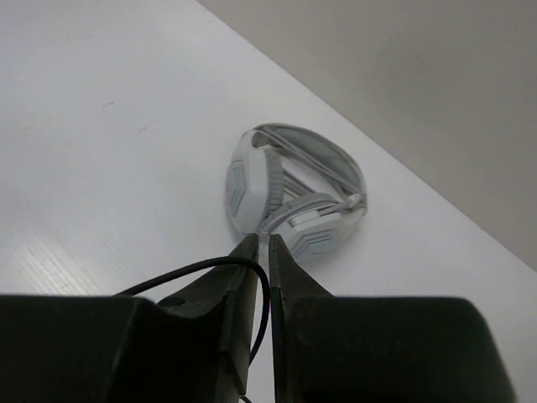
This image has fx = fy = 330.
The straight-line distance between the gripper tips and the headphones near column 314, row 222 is 206 millimeters.
